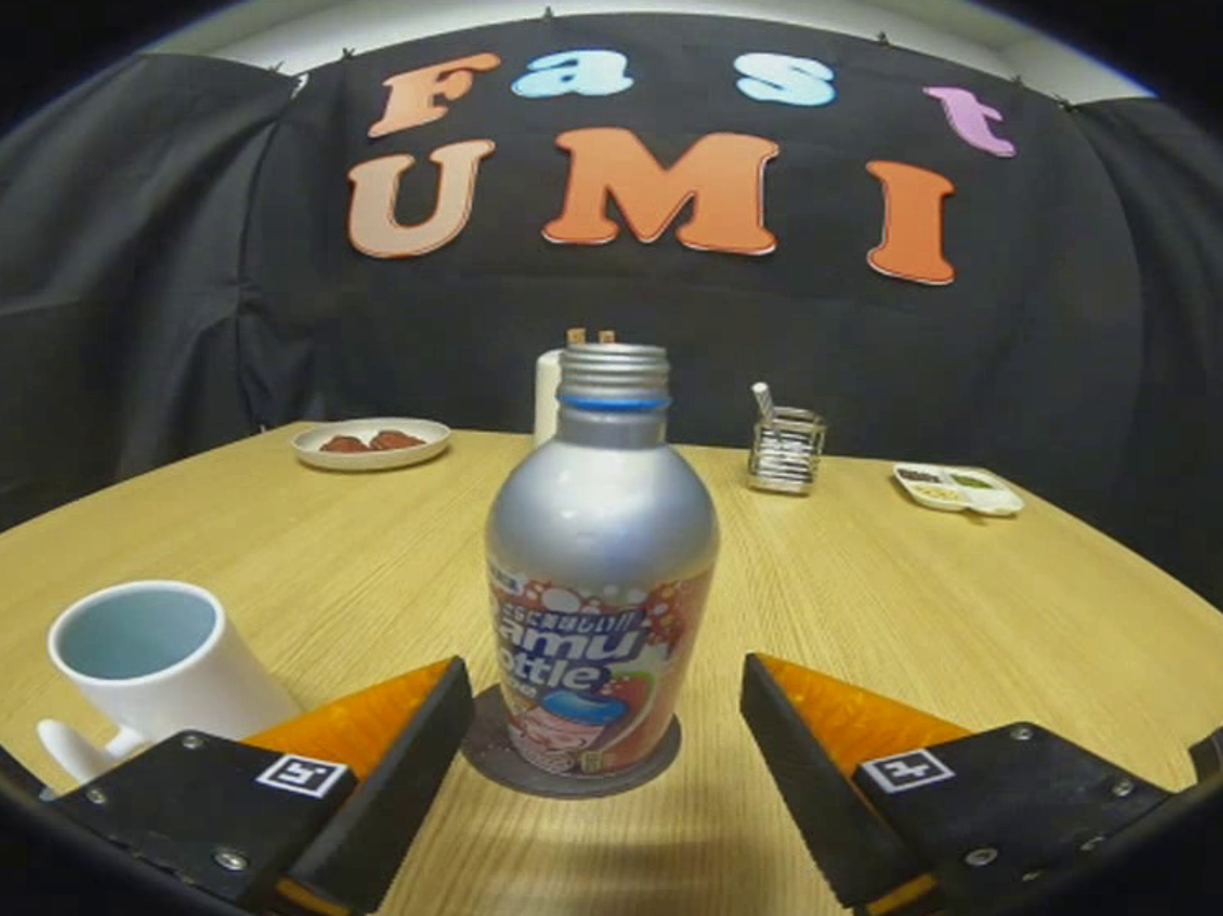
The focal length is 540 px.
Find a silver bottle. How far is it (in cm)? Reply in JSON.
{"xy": [599, 569], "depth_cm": 13.9}
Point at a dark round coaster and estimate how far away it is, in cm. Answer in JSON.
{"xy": [505, 757], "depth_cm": 19.7}
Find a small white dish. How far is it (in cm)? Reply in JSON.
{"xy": [958, 487], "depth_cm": 55.0}
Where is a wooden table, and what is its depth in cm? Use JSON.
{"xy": [971, 626], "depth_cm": 29.6}
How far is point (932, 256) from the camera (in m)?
0.66
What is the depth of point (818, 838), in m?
0.08
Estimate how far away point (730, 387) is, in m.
0.81
